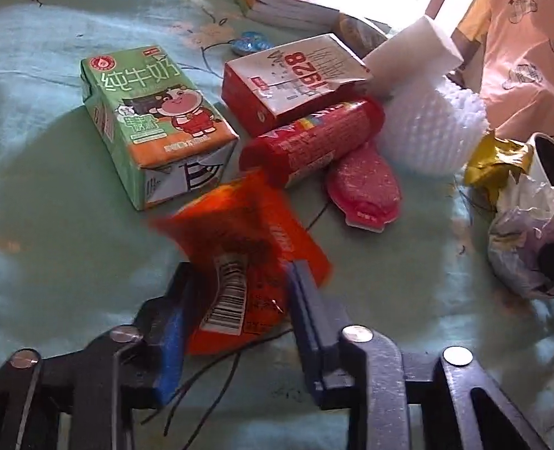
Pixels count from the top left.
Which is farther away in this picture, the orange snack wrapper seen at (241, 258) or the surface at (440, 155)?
The surface at (440, 155).

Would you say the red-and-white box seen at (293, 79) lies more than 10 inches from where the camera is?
No.

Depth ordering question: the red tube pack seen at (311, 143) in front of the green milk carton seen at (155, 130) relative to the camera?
No.

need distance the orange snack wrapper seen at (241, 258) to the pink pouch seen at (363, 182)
3.7 inches.

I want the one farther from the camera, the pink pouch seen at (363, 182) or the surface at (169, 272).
The pink pouch seen at (363, 182).

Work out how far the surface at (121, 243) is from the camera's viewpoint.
5.2 inches.

